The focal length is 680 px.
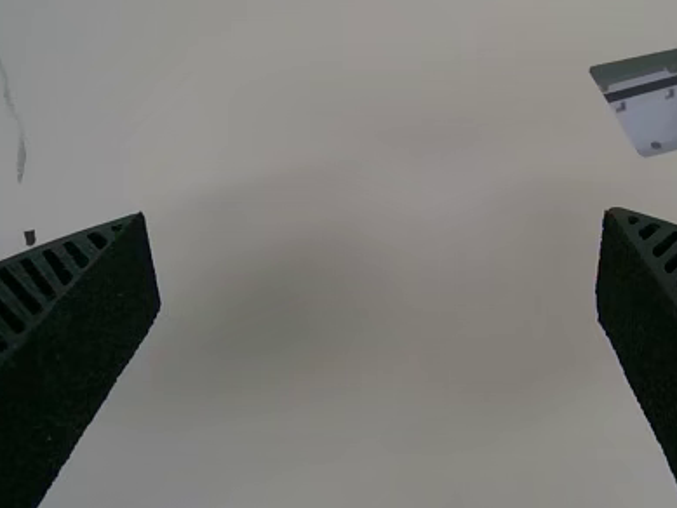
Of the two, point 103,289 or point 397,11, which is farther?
point 397,11

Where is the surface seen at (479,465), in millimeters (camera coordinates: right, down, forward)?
(44, 65, 208)

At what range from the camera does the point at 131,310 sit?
12.9 cm

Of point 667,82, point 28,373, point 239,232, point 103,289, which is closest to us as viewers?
point 28,373

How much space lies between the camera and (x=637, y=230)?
113mm

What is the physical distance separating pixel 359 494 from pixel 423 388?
38mm

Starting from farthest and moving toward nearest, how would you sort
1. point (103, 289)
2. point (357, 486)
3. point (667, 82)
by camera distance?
1. point (667, 82)
2. point (357, 486)
3. point (103, 289)

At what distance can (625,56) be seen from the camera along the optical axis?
11.19 inches

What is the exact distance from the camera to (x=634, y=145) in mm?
262

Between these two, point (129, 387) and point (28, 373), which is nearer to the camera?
point (28, 373)

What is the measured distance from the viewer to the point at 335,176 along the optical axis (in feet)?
0.85

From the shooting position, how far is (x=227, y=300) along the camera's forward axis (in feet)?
0.78

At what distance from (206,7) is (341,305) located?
15.6 cm

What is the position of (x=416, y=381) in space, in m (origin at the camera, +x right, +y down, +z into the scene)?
(0.026, 0.041, 0.221)

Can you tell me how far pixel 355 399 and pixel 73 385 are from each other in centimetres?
12.2

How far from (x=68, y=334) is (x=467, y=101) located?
0.20 meters

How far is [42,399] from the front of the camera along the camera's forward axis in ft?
0.33

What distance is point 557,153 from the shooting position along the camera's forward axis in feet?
0.86

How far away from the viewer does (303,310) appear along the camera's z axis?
23.5 cm

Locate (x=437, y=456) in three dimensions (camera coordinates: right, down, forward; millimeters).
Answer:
(31, 62, 210)

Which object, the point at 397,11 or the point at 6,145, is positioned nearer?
the point at 6,145

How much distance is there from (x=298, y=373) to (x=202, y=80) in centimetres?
13.1

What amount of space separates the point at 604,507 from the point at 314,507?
87 mm
